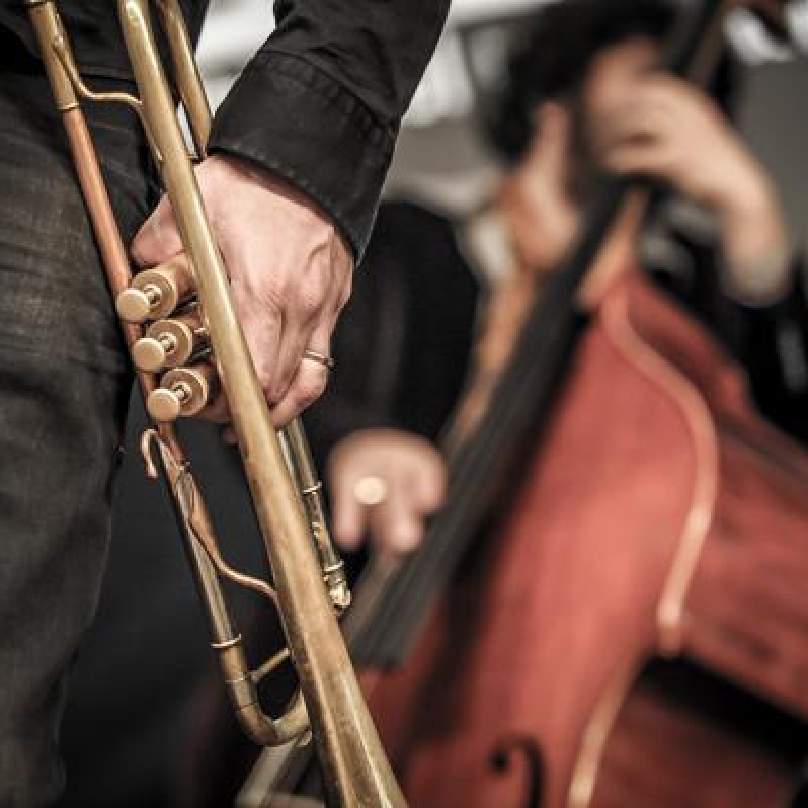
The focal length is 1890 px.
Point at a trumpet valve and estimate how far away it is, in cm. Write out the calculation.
Location: (156, 292)
Edges: (120, 314), (189, 270)
Apparent size = sqrt((189 - 120)^2 + (314 - 270)^2) = 82 px
Actual size ≈ 3.6 cm
Distance = focal length * actual size / apparent size = 1890 * 3.6 / 82 = 83.0 cm
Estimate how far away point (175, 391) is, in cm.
83.6
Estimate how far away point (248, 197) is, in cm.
84.7
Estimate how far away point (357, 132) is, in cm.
85.8
